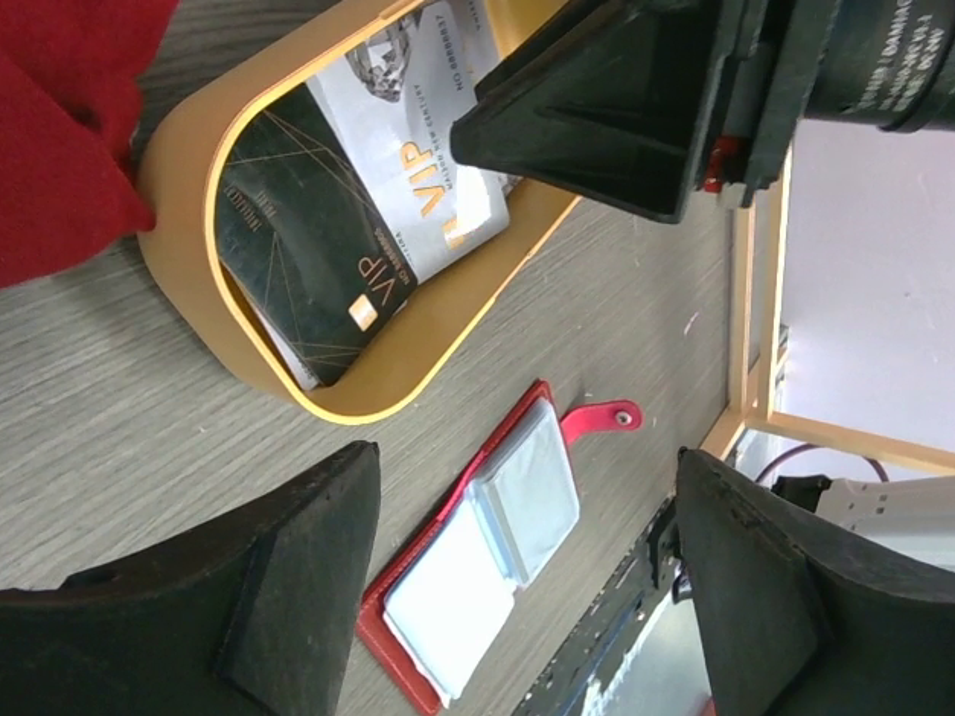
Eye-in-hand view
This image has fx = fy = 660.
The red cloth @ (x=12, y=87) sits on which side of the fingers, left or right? Left.
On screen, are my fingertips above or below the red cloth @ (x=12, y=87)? Below.
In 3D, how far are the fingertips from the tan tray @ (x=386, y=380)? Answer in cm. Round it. 9cm.
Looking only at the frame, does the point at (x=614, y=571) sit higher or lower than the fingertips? Lower.
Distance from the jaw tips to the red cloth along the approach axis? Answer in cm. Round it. 5cm.
